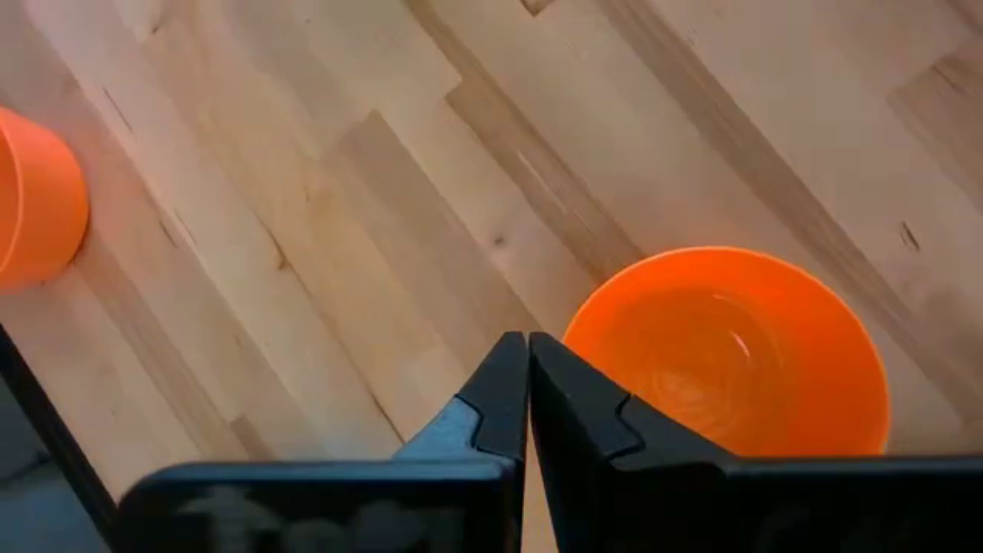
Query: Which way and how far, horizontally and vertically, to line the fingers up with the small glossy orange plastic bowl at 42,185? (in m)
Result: 0.245 to the left, 0.008 up
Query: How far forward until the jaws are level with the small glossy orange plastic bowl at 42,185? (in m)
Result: 0.162
